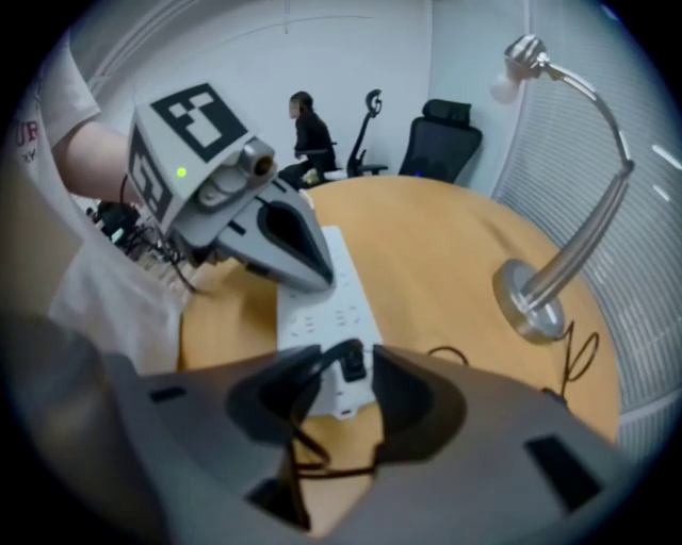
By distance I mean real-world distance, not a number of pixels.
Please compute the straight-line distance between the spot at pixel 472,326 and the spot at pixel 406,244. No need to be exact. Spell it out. six inches
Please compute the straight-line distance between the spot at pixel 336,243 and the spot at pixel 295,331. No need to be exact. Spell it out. five inches
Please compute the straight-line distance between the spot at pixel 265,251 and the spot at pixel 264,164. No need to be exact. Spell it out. three inches
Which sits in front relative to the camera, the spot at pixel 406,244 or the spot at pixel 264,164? the spot at pixel 264,164
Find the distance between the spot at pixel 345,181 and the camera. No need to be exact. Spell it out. nineteen inches
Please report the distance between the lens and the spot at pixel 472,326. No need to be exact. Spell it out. six inches
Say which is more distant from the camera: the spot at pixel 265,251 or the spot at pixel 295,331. the spot at pixel 295,331
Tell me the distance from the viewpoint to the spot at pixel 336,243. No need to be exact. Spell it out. nine inches
